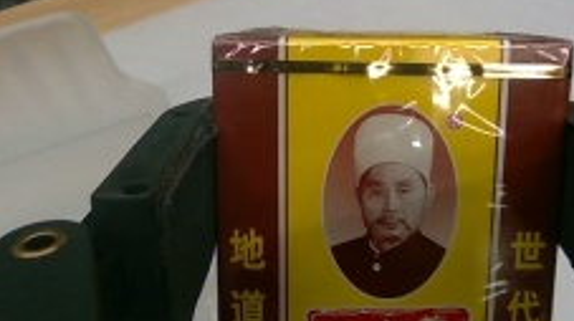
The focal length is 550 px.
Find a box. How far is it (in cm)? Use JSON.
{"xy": [388, 145], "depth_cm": 8.8}
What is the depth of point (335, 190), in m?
0.09
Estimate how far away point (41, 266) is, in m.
0.06
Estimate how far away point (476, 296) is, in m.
0.09
